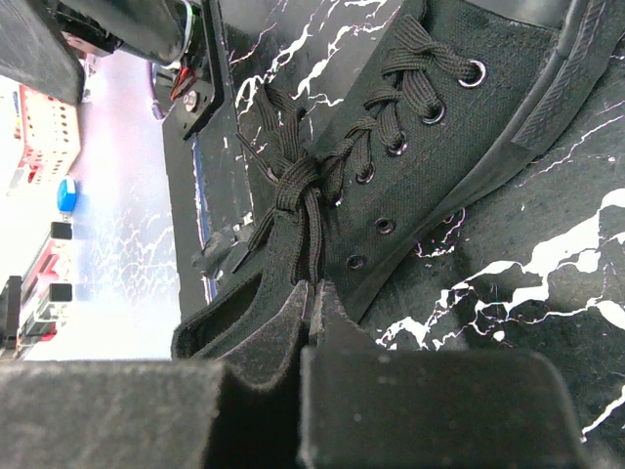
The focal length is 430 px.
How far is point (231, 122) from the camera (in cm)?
34.4
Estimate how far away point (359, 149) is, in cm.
16.2
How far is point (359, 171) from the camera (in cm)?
16.0
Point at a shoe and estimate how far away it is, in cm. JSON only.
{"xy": [470, 90], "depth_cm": 13.8}
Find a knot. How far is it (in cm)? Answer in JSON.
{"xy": [301, 175], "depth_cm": 17.0}
